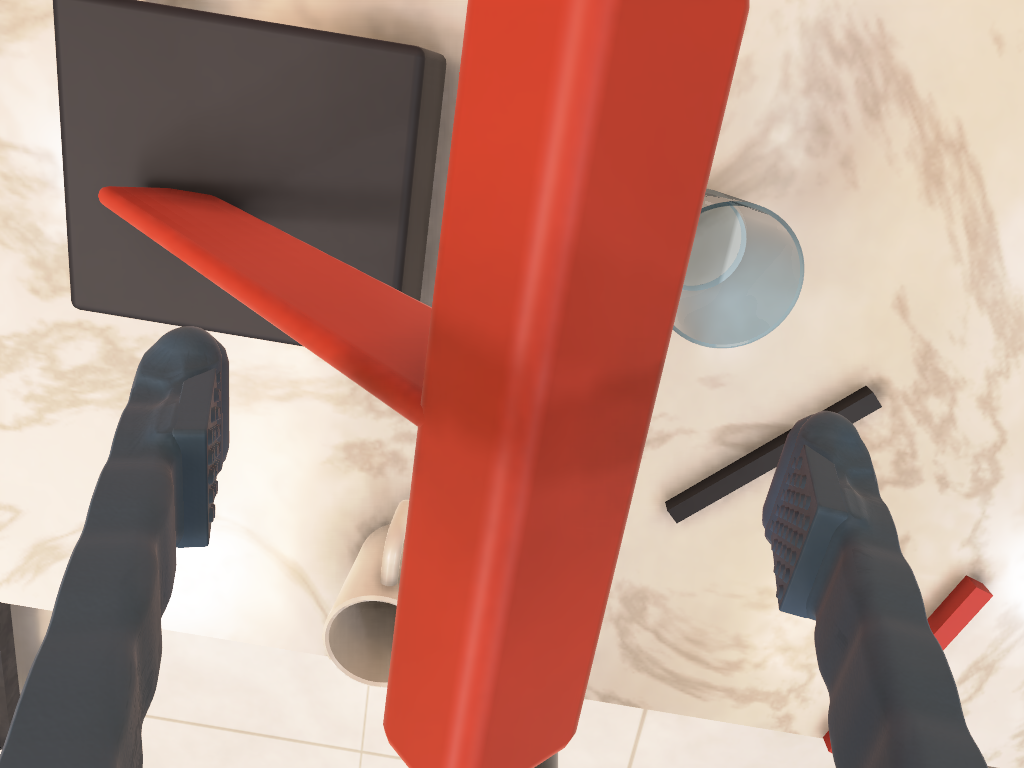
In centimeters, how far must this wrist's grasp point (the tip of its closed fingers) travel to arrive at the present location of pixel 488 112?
7.0

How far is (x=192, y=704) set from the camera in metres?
1.713

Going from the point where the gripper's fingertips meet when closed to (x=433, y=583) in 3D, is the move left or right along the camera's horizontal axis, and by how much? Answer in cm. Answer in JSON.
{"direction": "left", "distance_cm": 1.9}

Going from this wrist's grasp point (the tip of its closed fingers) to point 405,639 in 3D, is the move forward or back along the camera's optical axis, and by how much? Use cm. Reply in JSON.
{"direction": "forward", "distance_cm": 3.2}

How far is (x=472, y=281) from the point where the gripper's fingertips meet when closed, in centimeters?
3.6

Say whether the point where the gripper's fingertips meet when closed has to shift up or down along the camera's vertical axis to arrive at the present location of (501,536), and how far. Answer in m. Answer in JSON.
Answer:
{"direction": "down", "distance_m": 0.024}

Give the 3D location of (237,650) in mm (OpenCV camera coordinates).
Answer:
(-596, 579, 1650)

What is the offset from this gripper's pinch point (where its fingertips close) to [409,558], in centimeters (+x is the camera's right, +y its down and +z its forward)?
(-2.6, 3.5, 2.4)

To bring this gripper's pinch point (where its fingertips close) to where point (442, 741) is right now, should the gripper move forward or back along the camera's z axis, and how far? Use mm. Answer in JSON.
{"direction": "forward", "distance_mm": 25}

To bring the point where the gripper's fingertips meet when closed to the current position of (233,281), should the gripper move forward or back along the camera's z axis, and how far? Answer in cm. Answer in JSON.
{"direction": "forward", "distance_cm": 8.6}

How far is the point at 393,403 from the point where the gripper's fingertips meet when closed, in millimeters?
37

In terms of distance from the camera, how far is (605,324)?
0.167 meters

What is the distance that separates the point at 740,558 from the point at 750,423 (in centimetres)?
10.4

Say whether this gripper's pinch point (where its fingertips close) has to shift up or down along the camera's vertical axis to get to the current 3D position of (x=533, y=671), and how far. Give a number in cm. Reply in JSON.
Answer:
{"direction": "down", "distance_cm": 6.6}

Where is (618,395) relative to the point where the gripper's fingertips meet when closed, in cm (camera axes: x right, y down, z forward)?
(2.6, -0.8, 0.4)

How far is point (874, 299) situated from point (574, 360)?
369 millimetres

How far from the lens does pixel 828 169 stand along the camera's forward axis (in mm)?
440

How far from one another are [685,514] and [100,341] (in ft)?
1.341

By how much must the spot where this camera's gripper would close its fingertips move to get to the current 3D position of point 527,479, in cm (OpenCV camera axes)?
(0.4, 1.1, -0.6)

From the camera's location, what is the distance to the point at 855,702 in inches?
4.36
